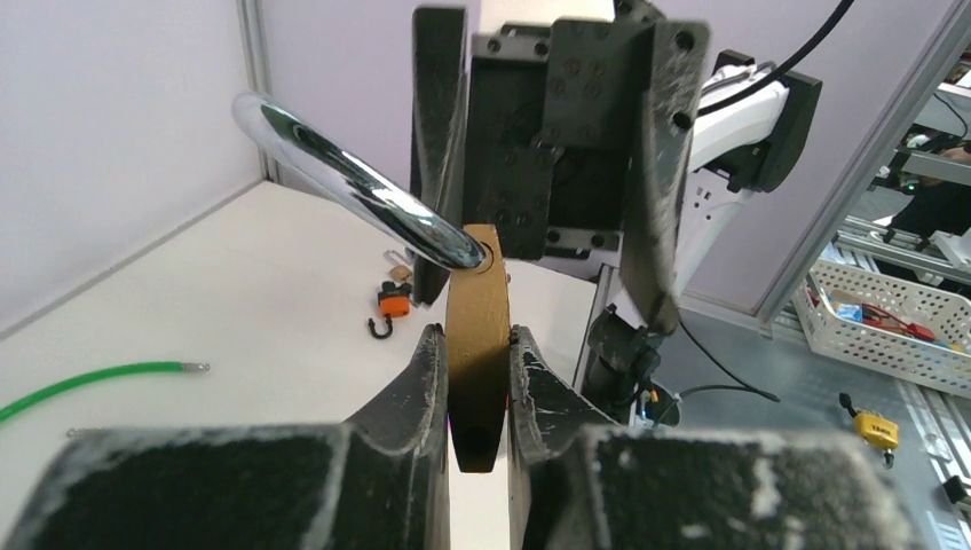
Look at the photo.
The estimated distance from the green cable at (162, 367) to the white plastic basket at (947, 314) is 1280 millimeters.
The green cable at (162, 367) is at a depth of 622 millimeters.
